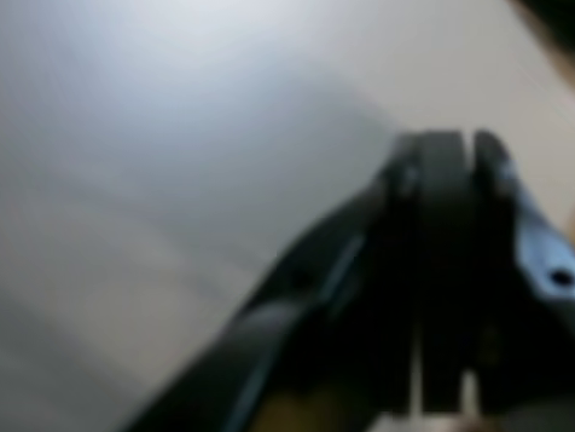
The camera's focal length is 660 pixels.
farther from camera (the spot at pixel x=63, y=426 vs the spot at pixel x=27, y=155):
the spot at pixel x=27, y=155
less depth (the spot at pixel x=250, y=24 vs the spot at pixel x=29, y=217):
the spot at pixel x=29, y=217
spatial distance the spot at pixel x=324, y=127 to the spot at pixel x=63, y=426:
14.7 centimetres
